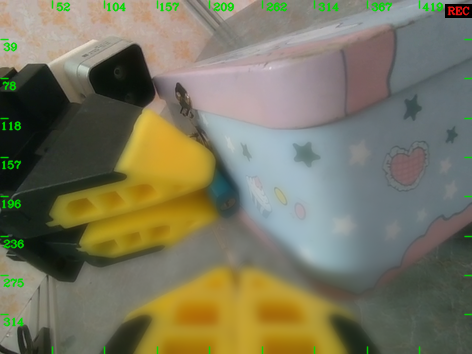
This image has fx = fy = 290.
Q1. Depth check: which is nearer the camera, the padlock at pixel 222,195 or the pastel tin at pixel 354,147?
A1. The pastel tin

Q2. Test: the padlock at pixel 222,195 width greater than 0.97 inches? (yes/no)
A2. No

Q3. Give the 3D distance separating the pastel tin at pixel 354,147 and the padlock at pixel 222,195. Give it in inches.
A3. 2.6 inches

